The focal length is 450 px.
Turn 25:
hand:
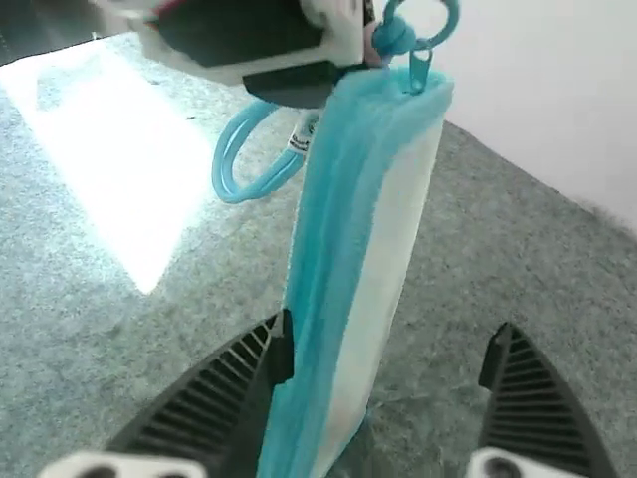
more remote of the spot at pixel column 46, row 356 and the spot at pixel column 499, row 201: The spot at pixel column 499, row 201.
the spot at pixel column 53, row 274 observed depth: 32.7 cm.
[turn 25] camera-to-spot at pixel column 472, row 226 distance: 38.9 cm.
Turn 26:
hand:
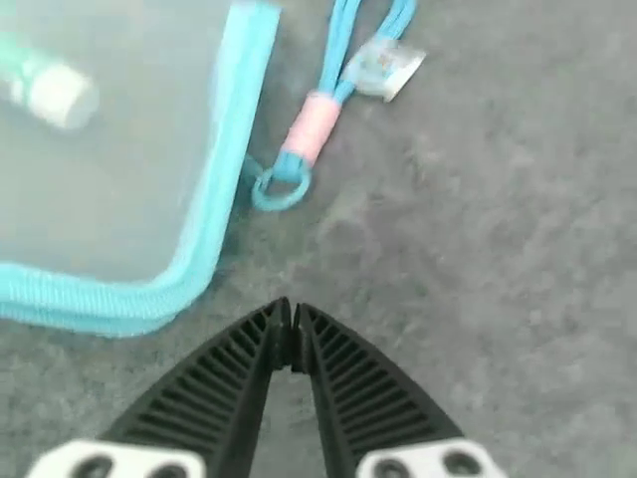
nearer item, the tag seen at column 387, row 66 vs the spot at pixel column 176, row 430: The spot at pixel column 176, row 430.
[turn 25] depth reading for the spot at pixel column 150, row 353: 29.9 cm.
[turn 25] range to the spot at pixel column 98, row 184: 37.7 cm.
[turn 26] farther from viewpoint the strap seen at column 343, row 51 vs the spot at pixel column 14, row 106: The strap seen at column 343, row 51.
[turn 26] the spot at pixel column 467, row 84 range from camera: 21.7 cm.
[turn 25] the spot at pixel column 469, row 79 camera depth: 44.1 cm.
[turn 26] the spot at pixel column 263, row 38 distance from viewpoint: 17.6 cm.
